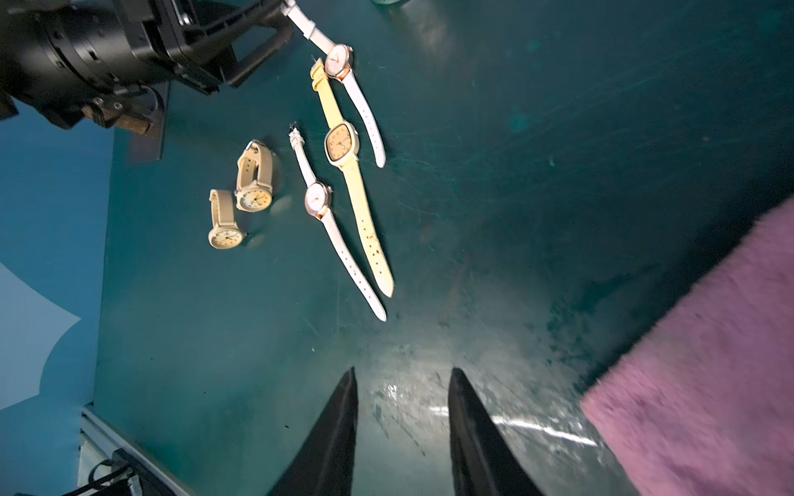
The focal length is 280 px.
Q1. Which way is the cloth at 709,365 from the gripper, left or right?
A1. right

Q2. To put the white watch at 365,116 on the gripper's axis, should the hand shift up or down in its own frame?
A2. up

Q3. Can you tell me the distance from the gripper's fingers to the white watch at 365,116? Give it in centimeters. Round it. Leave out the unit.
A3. 21

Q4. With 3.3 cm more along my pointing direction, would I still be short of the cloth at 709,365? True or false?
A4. False

